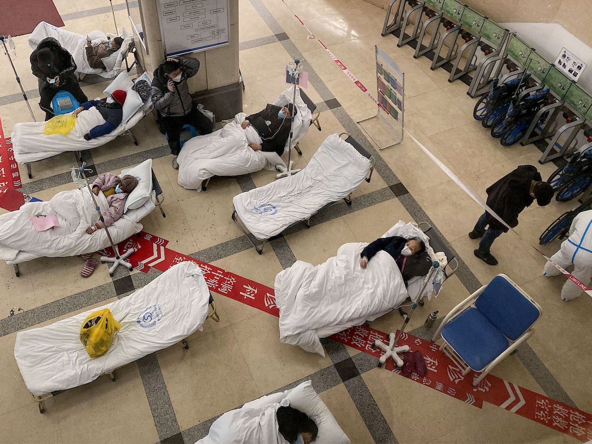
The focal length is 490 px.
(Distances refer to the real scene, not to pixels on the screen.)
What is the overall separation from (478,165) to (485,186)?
1.25 feet

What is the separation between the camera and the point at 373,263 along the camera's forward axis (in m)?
5.12

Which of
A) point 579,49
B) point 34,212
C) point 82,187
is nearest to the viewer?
point 82,187

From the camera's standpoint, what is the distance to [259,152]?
619 cm

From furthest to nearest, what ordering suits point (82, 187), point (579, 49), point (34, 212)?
point (579, 49), point (34, 212), point (82, 187)

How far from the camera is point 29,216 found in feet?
17.0

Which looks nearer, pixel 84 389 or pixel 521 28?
pixel 84 389

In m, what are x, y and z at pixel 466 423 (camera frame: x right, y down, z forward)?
(1.59, 1.88, 4.61)

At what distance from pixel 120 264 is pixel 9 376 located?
1.47 m

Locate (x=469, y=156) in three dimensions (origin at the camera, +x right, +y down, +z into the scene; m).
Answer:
(2.38, -0.90, 6.78)

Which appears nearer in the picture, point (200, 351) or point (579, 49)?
point (200, 351)

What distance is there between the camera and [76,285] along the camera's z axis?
17.1 feet

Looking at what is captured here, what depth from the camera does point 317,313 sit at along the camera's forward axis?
480 cm

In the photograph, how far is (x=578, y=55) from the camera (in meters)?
6.30

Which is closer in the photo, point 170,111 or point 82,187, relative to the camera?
point 82,187

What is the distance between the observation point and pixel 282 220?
5.58 metres

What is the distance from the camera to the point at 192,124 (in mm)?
6306

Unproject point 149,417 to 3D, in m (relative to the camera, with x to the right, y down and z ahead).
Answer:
(-1.33, 1.77, 4.45)

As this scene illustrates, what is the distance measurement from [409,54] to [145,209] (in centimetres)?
519

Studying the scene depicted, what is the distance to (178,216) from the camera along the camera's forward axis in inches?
231

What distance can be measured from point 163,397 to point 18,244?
2195mm

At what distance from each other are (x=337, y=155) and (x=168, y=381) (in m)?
3.27

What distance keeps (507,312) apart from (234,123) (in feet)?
13.0
